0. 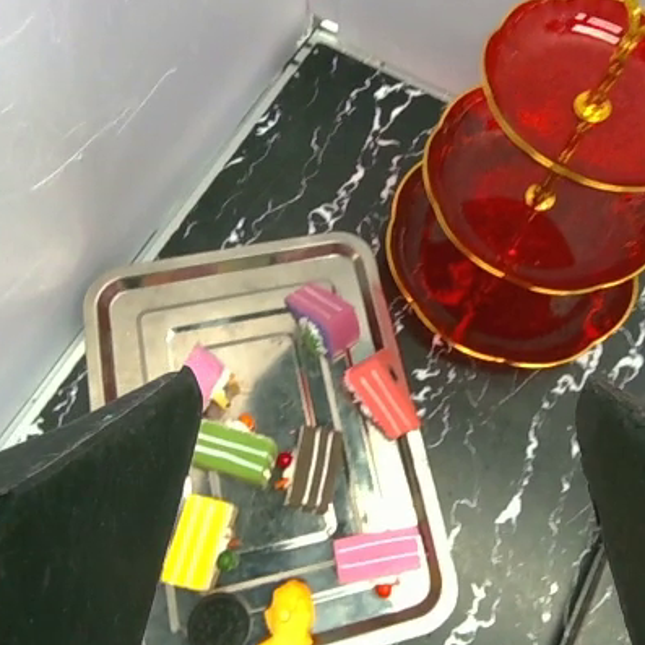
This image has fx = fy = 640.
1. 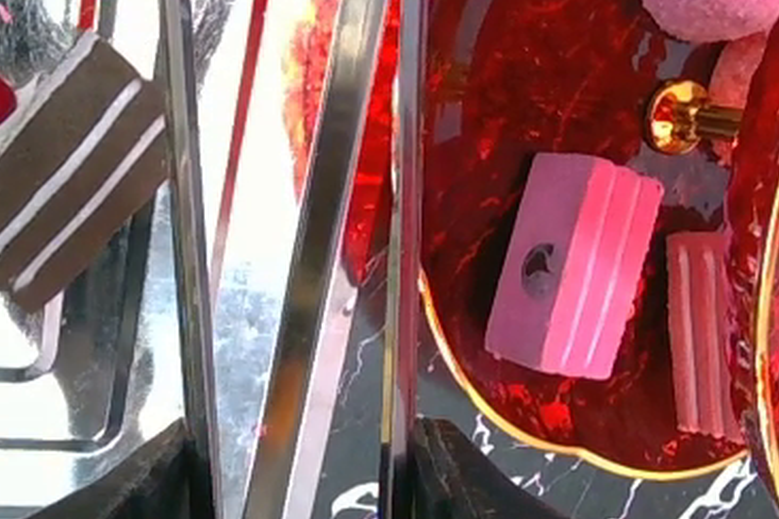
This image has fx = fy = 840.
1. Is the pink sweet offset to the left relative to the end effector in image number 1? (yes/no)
no
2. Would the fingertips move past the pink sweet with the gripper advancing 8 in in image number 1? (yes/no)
yes
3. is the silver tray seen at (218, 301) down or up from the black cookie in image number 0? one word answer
up
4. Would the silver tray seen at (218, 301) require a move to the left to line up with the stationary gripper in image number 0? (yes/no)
no
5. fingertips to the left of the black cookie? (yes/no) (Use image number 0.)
no
